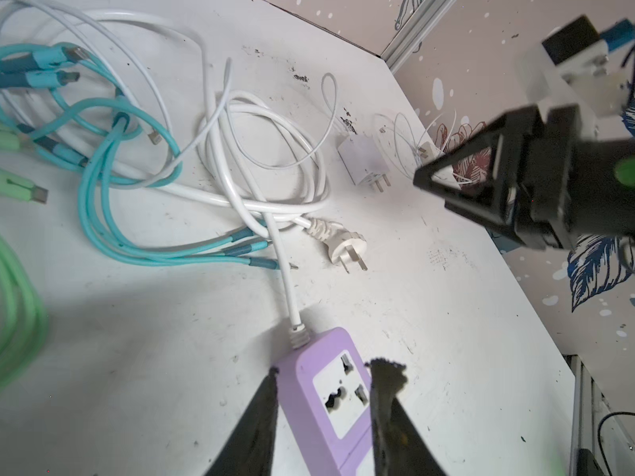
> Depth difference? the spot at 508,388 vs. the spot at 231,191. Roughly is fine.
Approximately 6 inches.
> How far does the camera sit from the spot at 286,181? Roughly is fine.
Approximately 10 inches.
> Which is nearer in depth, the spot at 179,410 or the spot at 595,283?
The spot at 179,410.
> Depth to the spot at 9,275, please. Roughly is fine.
Approximately 4 inches.
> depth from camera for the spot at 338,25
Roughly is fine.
Approximately 21 inches.
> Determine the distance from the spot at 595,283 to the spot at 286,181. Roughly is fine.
Approximately 24 inches.
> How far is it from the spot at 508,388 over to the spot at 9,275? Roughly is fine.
Approximately 18 inches.
